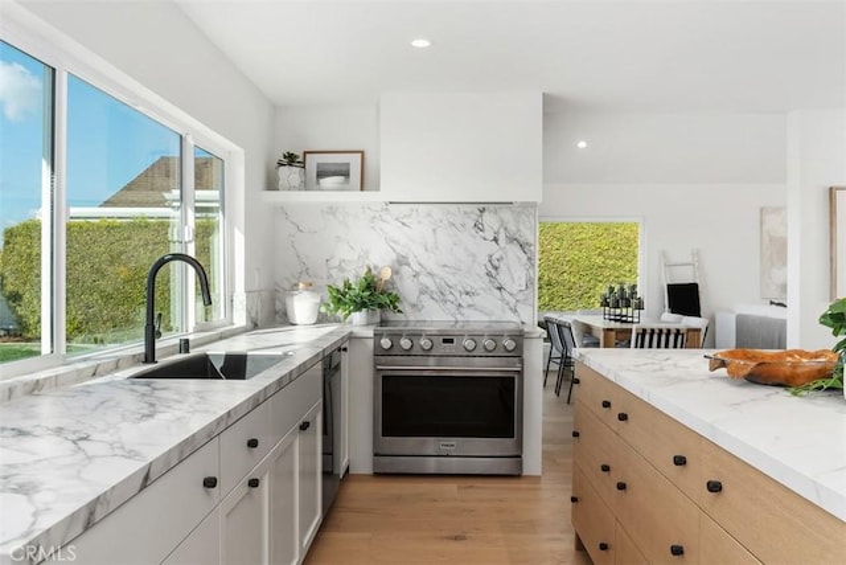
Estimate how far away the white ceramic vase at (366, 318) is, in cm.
375.1
